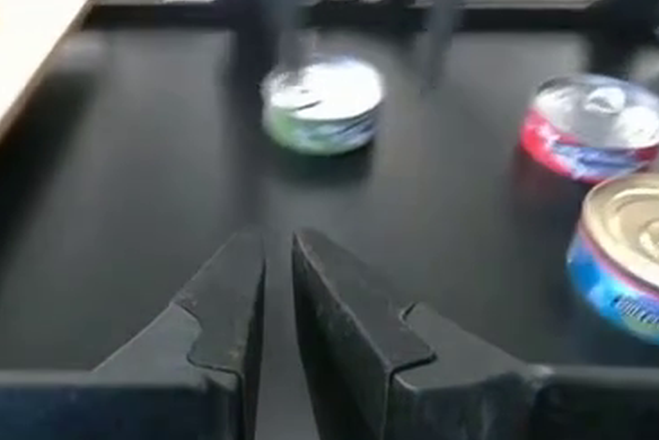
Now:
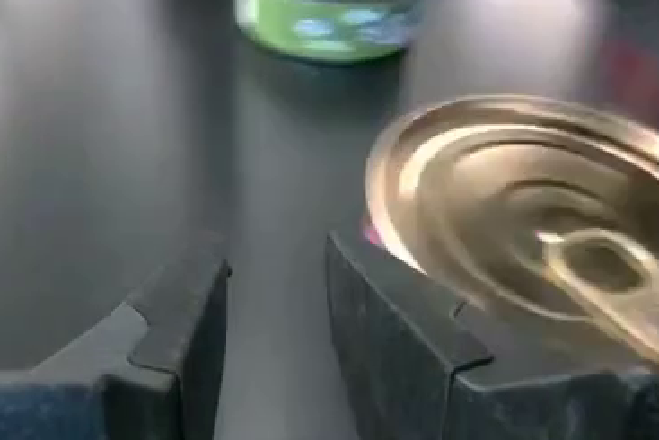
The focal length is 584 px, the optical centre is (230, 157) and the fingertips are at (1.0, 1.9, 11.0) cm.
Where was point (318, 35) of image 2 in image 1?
[305, 138]
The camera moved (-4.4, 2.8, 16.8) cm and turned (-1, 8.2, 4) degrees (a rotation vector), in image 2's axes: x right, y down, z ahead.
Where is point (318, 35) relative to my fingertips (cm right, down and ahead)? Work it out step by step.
Same point in image 1: (305, 138)
Lens distortion: small
Corrected for the turn = (305, 138) rotated by (1, -8.2, -4) degrees = (219, 126)
Disparity in x = 219 - 318 = -99 px
Pixels from centre = 219 - 230 = -11 px
Depth = (focal length × move right - pixels from centre × move ahead) / disparity = (584 × (-4.4) - (-11) × 16.8) / (-99) = (-2569.6 - (-184.8)) / (-99) = -2384.8 / (-99) = 24.1 cm
Right of the camera = (x - centre x) × depth / focal length = (318 - 230) × 24.1 / 584 = 3.6 cm
Down from the camera = (y - centre y) × depth / focal length = (35 - 157) × 24.1 / 584 = -5.0 cm
Offset = (right, down, depth) - fingertips = (3.6, -5.0, 24.1) - (1.0, 1.9, 11.0) = (2.6, -6.9, 13.1) cm
Between the fingers? no
